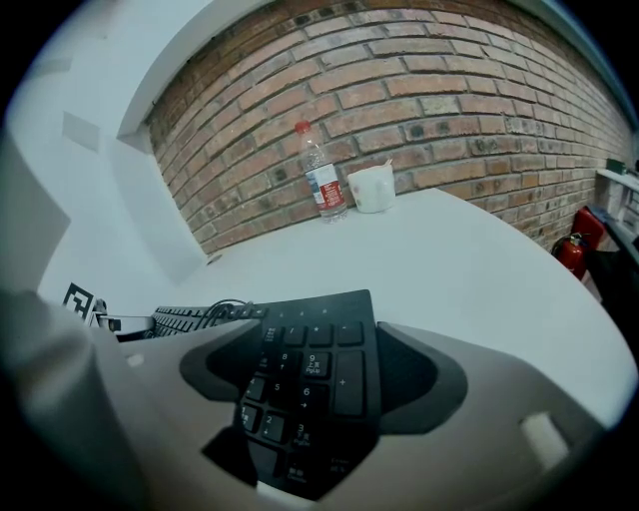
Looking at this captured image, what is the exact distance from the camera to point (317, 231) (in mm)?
335

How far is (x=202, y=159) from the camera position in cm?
37.8

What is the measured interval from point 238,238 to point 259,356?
1.666ft

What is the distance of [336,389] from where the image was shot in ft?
0.220

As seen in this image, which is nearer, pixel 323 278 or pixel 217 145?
pixel 323 278

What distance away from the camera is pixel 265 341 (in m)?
0.101

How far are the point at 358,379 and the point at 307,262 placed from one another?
0.589 ft

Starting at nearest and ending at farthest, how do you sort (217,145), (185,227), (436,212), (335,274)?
(335,274)
(436,212)
(217,145)
(185,227)

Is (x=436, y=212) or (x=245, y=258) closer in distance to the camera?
(x=436, y=212)

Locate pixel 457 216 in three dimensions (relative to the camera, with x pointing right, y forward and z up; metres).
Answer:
(0.218, 0.186, 0.056)

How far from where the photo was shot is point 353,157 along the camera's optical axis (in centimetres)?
32.8

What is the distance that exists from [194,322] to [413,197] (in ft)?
1.493

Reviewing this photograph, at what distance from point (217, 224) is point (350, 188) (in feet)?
1.608

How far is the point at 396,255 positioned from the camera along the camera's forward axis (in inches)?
6.77

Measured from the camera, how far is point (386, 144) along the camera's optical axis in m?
0.296

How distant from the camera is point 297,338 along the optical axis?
0.320 feet

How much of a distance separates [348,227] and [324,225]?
76 mm

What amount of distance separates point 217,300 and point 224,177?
15.08 inches

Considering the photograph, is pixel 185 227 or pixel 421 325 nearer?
pixel 421 325

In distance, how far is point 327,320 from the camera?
104 mm

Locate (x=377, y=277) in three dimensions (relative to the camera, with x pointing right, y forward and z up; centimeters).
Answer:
(6.2, 15.5, -2.8)

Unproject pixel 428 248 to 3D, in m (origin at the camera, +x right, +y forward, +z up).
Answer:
(0.131, 0.159, 0.005)

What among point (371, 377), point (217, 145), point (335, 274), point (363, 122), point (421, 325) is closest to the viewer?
point (371, 377)
